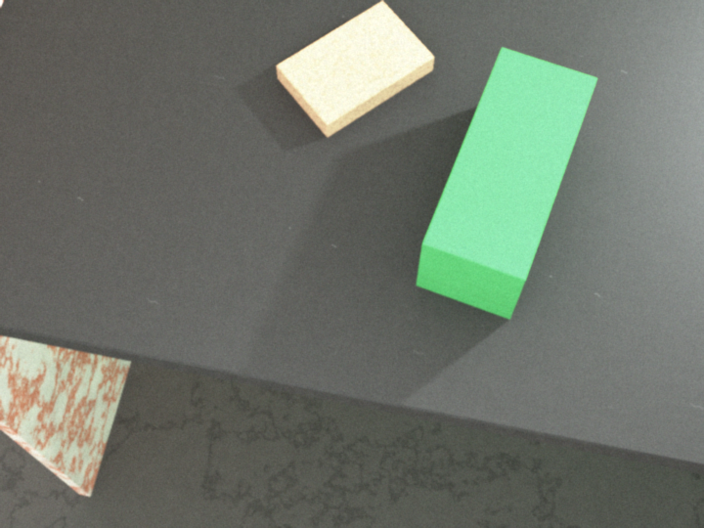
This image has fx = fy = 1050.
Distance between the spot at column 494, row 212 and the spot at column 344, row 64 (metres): 0.258 metres
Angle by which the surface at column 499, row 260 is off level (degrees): 0 deg
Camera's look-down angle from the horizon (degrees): 67 deg
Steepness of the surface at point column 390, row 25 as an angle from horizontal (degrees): 0 deg
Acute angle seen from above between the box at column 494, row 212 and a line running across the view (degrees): 68 deg
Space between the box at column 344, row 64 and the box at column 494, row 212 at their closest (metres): 0.070 metres
